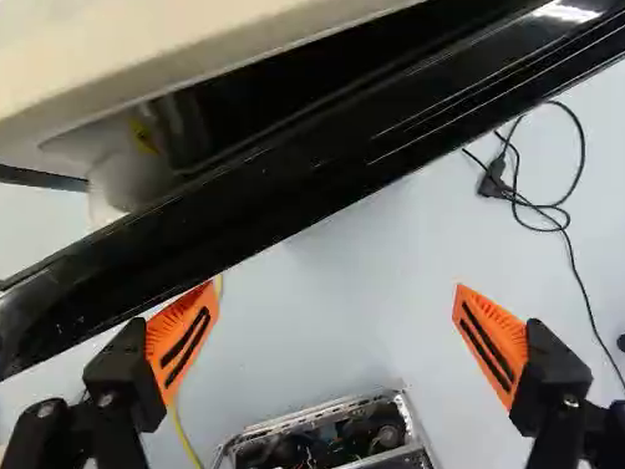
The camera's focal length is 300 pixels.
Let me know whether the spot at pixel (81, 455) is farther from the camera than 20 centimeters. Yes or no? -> no
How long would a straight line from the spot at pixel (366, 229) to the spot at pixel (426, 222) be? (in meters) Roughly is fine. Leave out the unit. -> 0.19
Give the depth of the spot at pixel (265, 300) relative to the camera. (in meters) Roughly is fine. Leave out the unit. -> 0.92
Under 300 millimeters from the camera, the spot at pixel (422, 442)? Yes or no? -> no
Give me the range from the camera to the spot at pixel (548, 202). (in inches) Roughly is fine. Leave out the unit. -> 35
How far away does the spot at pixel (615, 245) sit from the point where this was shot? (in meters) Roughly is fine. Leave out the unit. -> 0.88
